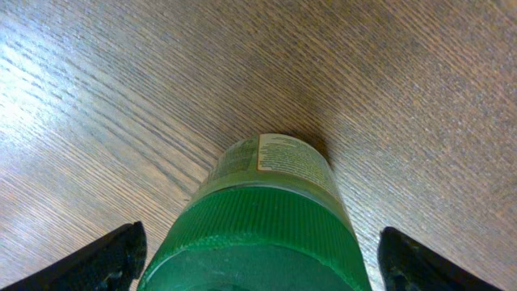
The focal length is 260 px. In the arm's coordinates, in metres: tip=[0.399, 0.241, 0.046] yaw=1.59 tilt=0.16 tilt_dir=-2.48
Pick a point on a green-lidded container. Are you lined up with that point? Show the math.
Green-lidded container: pixel (261, 238)
Where the gripper would land: (265, 179)
Gap right in the picture ≈ 0.003 m
Gap up in the picture ≈ 0.021 m (measured in the arm's xy plane; from this camera angle, the point appears below the landing spot)
Picture right, in the arm's axes = (cos(yaw), sin(yaw)) = (cos(1.59), sin(1.59)) = (-0.019, 1.000)
Picture up, in the arm's axes = (-sin(yaw), cos(yaw)) = (-1.000, -0.019)
Move = gap right × picture right + gap up × picture up = 0.003 × (-0.019, 1.000) + 0.021 × (-1.000, -0.019) = (-0.021, 0.003) m
New position = tip + move = (0.399, 0.241) + (-0.021, 0.003) = (0.378, 0.244) m
Distance to move = √((-0.021)² + 0.003²) = 0.021 m
Lined up (within 0.02 m)? 0.021 ≥ 0.02, so no
